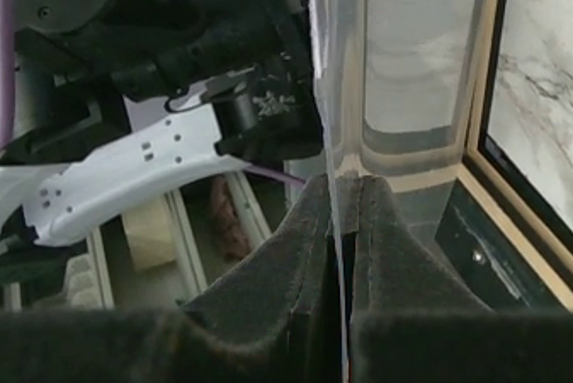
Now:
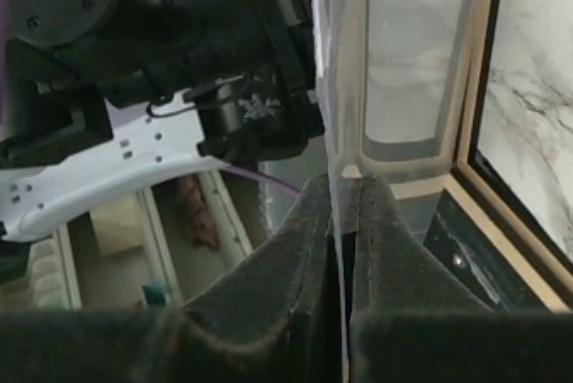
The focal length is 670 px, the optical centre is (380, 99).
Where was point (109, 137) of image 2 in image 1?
[128, 131]
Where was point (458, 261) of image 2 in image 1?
[477, 256]
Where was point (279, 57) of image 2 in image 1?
[288, 47]
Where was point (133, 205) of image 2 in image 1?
[166, 219]
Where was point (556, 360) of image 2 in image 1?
on the gripper
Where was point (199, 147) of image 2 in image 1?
[217, 146]
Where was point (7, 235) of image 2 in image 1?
[39, 239]
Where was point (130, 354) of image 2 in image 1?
on the gripper
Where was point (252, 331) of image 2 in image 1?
on the gripper
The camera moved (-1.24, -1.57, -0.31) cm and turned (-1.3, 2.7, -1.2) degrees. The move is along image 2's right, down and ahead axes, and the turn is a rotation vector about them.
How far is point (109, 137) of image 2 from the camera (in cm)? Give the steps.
Match in image 1: (128, 131)
Lens distortion: small
Corrected for the turn = (128, 131) rotated by (1.3, -2.7, 1.2) degrees = (91, 111)
Disparity in y = 111 - 137 = -26 px
Pixels from centre = 111 - 99 = 12 px
Depth = (focal length × move down - pixels from centre × move ahead) / disparity = (670 × (-1.57) - 12 × (-0.31)) / (-26) = (-1051.9 - (-3.72)) / (-26) = -1048.18 / (-26) = 40.3 cm
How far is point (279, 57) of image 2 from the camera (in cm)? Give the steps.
Match in image 1: (288, 47)
Lens distortion: small
Corrected for the turn = (288, 47) rotated by (1.3, -2.7, 1.2) degrees = (257, 29)
Disparity in y = 29 - 57 = -28 px
Pixels from centre = 29 - 99 = -70 px
Depth = (focal length × move down - pixels from centre × move ahead) / disparity = (670 × (-1.57) - (-70) × (-0.31)) / (-28) = (-1051.9 - 21.7) / (-28) = -1073.6 / (-28) = 38.3 cm
